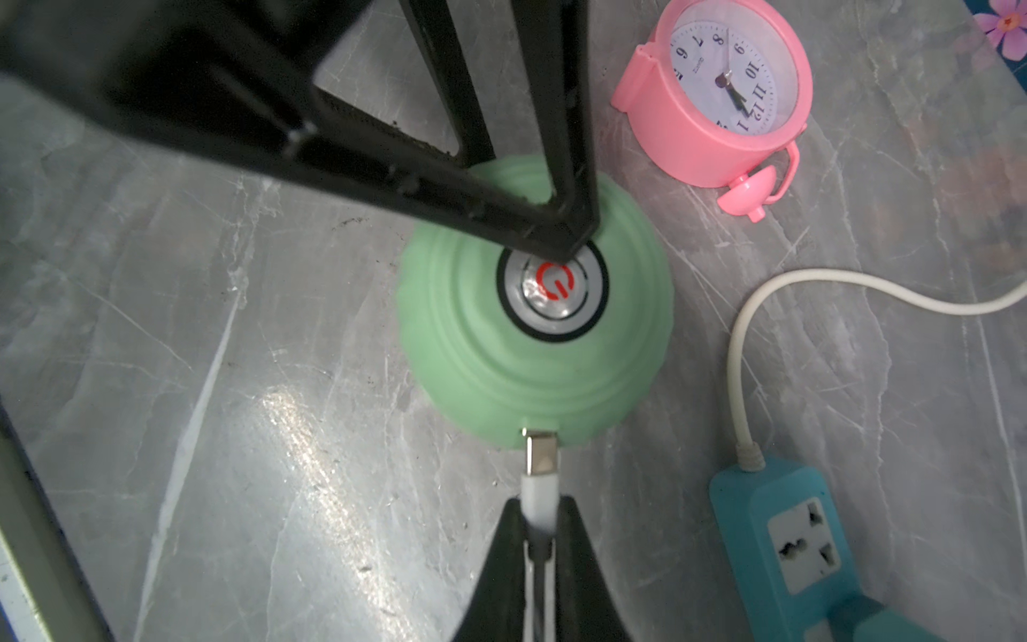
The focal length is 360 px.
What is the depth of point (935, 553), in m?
0.225
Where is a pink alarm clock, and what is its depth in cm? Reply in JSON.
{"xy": [714, 90], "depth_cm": 20.7}
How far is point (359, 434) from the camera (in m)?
0.178
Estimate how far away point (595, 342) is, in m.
0.092
